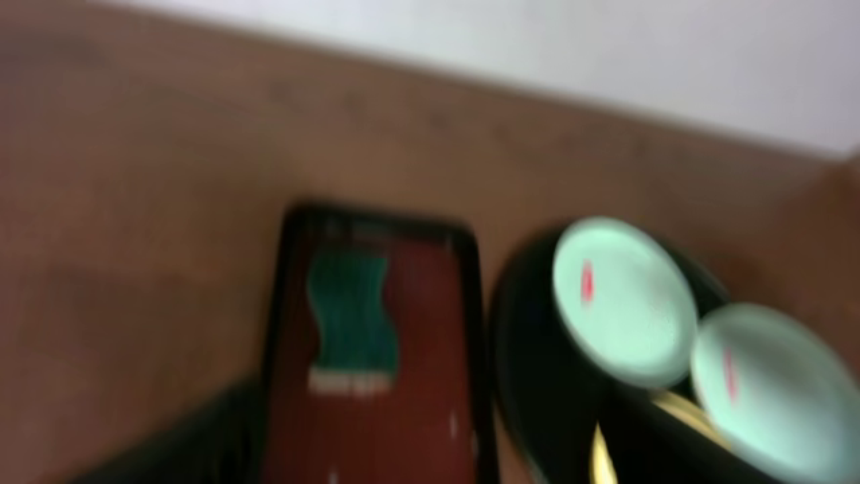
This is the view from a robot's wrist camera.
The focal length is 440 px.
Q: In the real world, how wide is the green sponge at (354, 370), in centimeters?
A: 6.6 centimeters
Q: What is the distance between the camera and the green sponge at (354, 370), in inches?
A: 14.7 inches
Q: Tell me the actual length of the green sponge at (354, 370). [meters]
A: 0.136 meters
